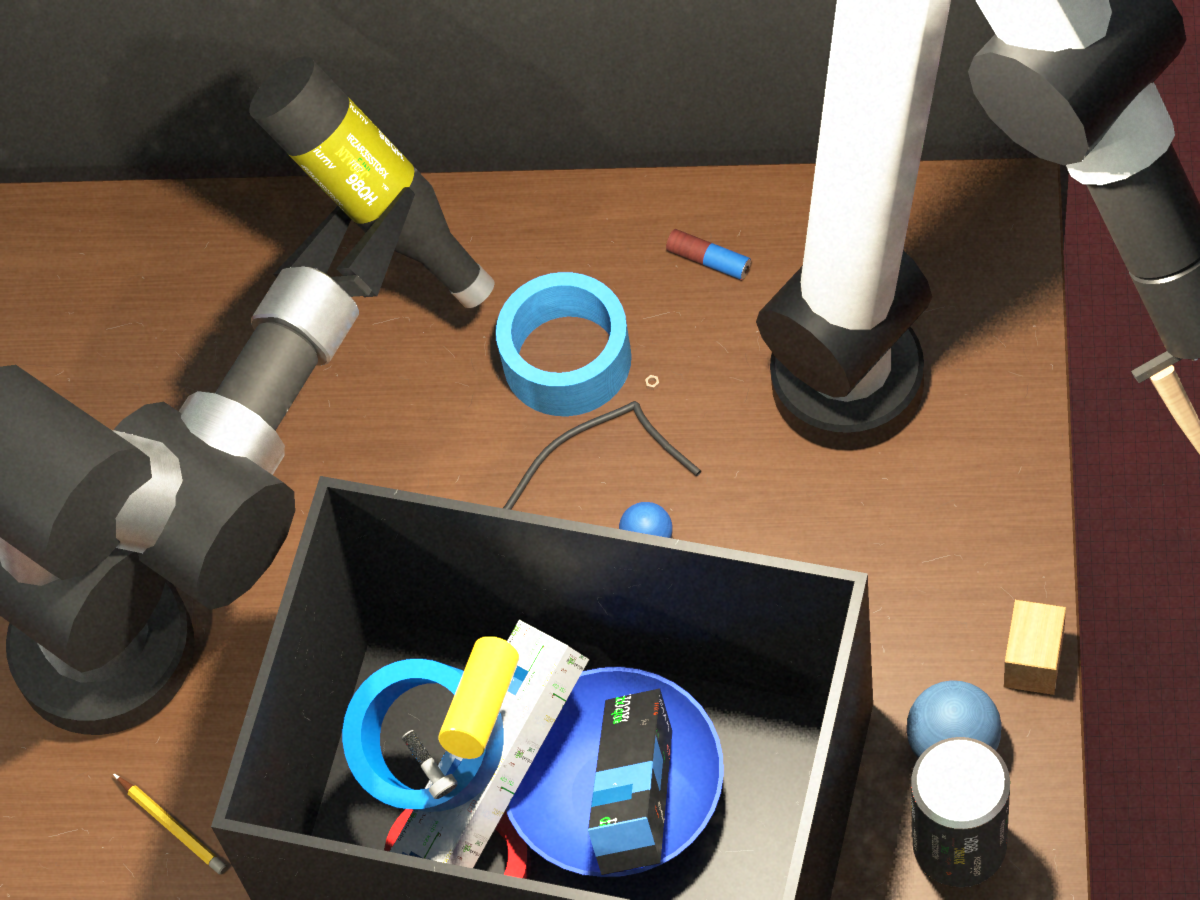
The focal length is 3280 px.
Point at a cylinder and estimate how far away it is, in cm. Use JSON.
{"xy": [479, 698], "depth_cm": 217.6}
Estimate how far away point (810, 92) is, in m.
2.529
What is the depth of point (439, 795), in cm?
219.6
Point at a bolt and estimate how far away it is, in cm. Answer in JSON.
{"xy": [430, 767], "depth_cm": 220.0}
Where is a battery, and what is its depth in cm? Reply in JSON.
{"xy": [708, 254], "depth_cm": 252.5}
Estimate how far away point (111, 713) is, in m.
2.374
